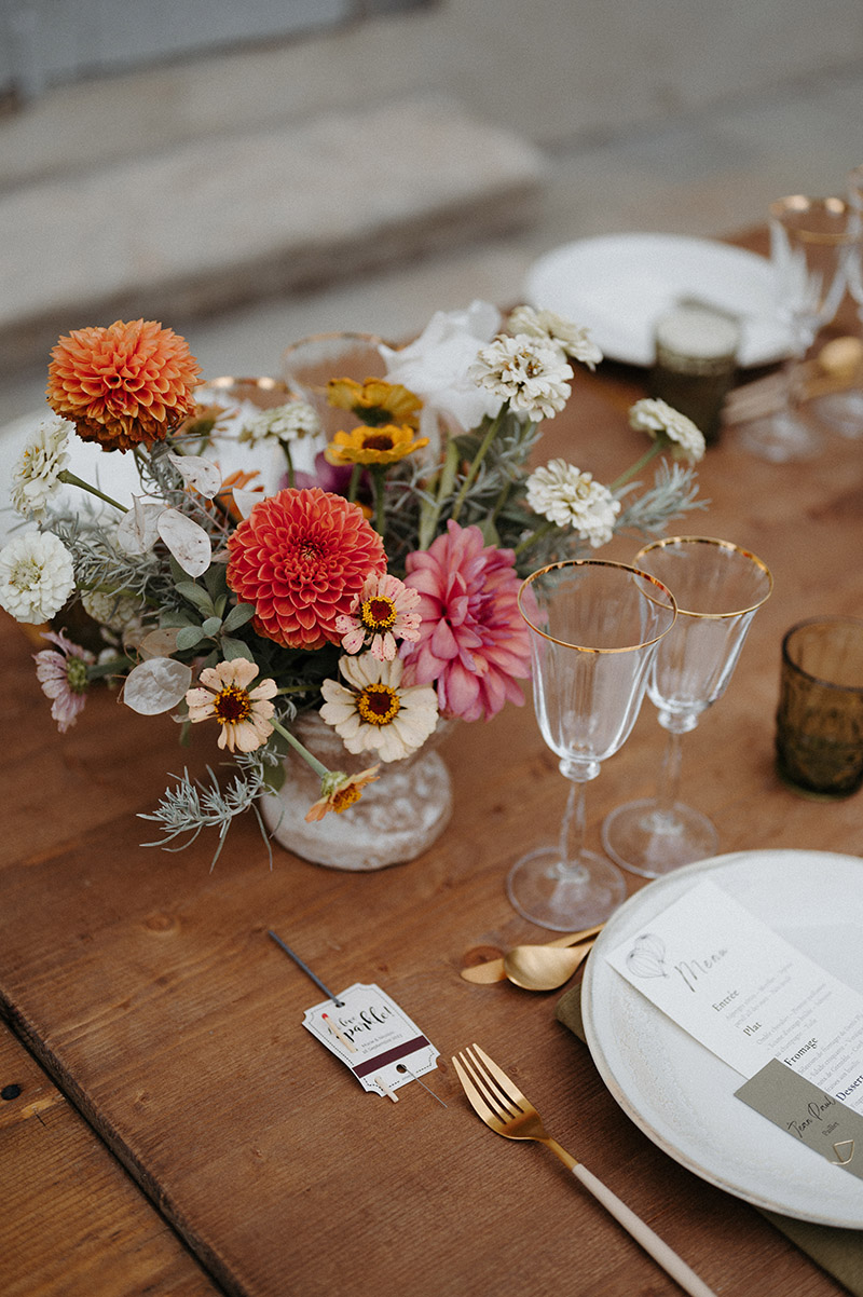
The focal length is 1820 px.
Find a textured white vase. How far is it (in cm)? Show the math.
Position in the image: (371, 817)
Endpoints: (261, 804), (451, 803)
Size in the image = sqrt((451 - 261)^2 + (804 - 803)^2) = 190 px
True size: about 10.6 cm
Distance from the camera = focal length * true size / size in the image = 1820 * 10.6 / 190 = 101.5 cm
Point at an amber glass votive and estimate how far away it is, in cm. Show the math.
Position in the image: (696, 365)
Endpoints: (693, 306), (708, 444)
Size in the image = sqrt((708 - 693)^2 + (444 - 306)^2) = 139 px
True size: about 10.7 cm
Distance from the camera = focal length * true size / size in the image = 1820 * 10.7 / 139 = 140.1 cm
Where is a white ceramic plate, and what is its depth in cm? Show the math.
Position in the image: (655, 288)
Endpoints: (528, 277), (774, 303)
Size in the image = sqrt((774 - 528)^2 + (303 - 277)^2) = 247 px
True size: about 22.6 cm
Distance from the camera = focal length * true size / size in the image = 1820 * 22.6 / 247 = 166.5 cm
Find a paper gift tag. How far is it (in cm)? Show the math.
Position in the image: (372, 1038)
Endpoints: (316, 1004), (424, 1073)
Size in the image = sqrt((424 - 316)^2 + (1073 - 1004)^2) = 128 px
True size: about 6.5 cm
Distance from the camera = focal length * true size / size in the image = 1820 * 6.5 / 128 = 92.4 cm
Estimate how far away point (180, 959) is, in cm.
97.2
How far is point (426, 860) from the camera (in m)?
1.04
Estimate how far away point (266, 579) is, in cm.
85.9
